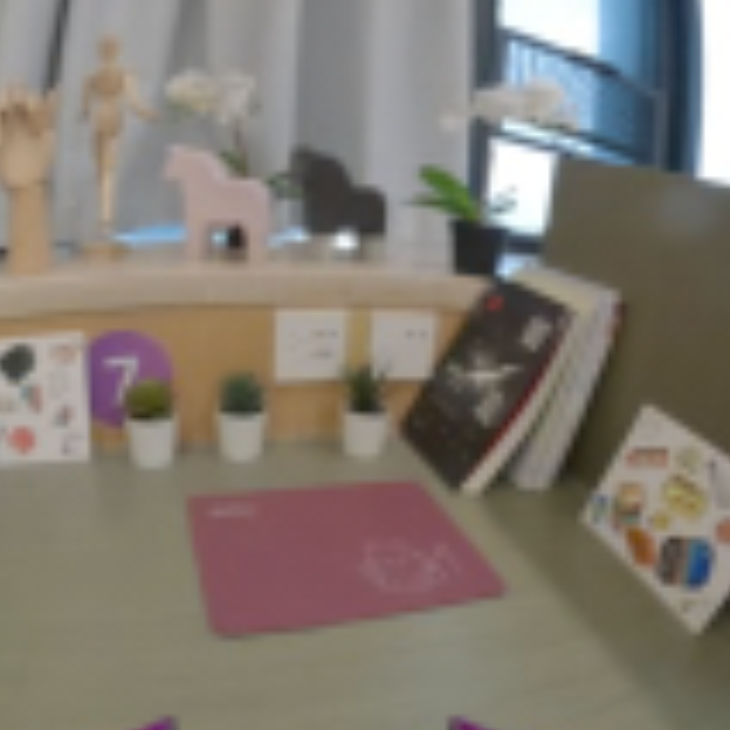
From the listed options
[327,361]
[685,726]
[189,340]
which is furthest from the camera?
[327,361]

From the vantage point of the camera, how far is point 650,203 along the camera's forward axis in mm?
610

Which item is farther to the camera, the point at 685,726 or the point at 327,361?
the point at 327,361

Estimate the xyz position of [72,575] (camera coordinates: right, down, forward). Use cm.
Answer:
(-25.4, 17.4, 45.5)

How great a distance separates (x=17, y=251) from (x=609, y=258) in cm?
70.4

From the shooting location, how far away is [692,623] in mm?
468

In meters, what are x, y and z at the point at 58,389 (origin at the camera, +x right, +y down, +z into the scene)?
(-0.352, 0.015, 0.638)

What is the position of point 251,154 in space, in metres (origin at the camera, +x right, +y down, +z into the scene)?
(-0.183, -0.369, 0.984)

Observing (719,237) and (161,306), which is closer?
(719,237)

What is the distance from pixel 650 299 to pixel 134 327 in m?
0.581

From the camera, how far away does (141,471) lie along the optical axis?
642mm

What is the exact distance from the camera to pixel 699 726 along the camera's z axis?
13.80 inches

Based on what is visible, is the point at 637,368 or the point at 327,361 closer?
the point at 637,368

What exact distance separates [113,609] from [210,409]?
32.9cm

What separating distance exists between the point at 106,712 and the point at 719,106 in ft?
5.935

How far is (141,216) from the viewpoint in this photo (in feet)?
3.268

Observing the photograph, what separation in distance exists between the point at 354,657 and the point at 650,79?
169.0cm

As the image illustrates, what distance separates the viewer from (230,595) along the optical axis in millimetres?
457

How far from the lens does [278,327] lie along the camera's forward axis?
71.5 cm

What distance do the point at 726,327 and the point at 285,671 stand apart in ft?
1.675

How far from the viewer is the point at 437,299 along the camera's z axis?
778 millimetres

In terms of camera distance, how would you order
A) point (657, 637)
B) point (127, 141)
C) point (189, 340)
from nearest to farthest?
point (657, 637) < point (189, 340) < point (127, 141)

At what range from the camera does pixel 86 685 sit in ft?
1.120
